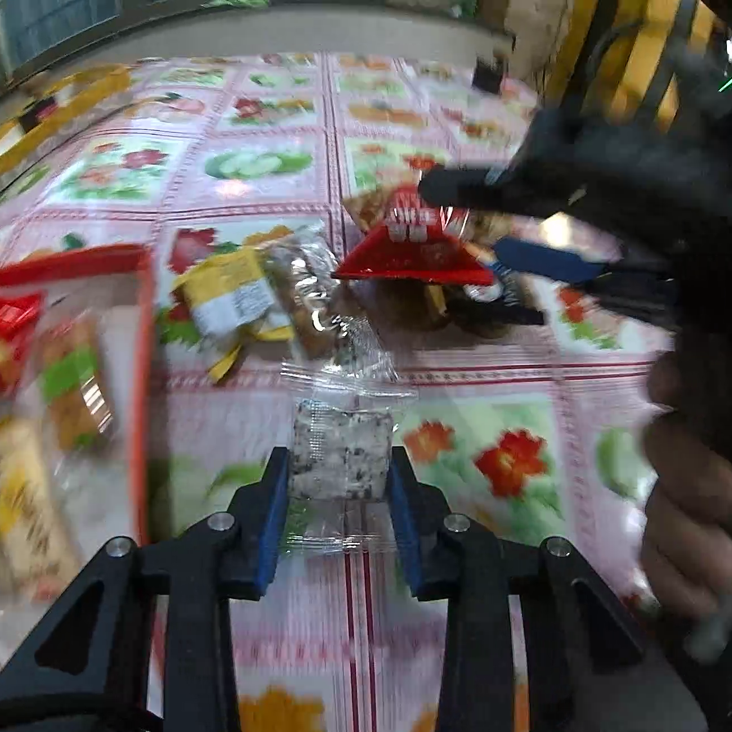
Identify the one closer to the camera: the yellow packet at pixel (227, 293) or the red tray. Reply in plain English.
the red tray

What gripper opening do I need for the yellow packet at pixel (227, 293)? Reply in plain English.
That'd be about 42 millimeters.

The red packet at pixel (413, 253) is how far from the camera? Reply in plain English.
145 millimeters.

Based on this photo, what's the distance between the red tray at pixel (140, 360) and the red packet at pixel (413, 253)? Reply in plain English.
That's roughly 122 millimeters.

